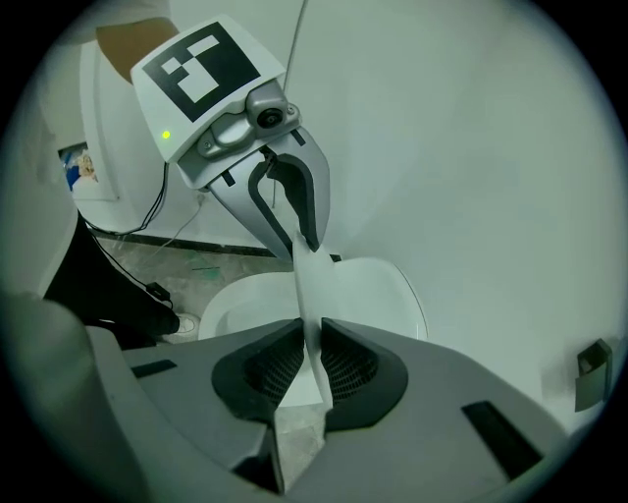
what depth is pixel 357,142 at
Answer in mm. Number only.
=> 516
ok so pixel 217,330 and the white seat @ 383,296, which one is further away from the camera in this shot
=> white seat @ 383,296
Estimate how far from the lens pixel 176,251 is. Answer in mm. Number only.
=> 706
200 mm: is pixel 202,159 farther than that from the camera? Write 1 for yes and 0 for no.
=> 0
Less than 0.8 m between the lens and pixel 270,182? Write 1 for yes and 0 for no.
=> 1
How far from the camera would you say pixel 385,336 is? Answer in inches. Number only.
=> 2.9
